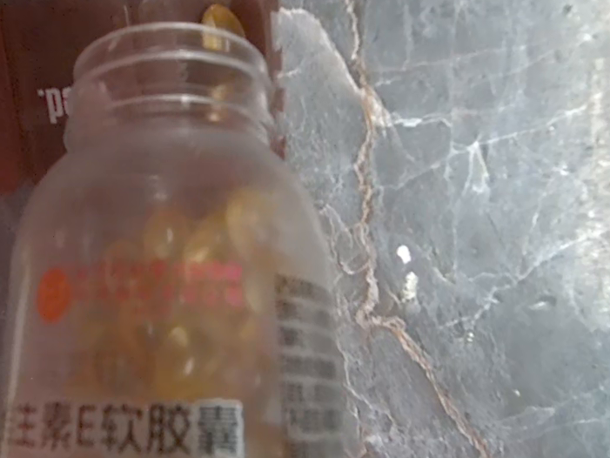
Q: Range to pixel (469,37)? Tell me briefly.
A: Roughly 13.4 centimetres.
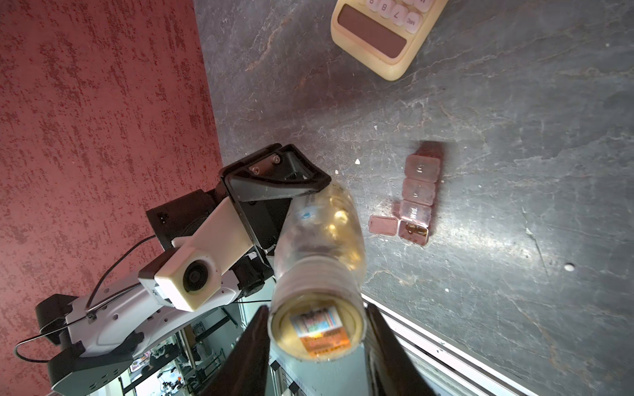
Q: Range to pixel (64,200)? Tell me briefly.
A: Roughly 52.4 centimetres.
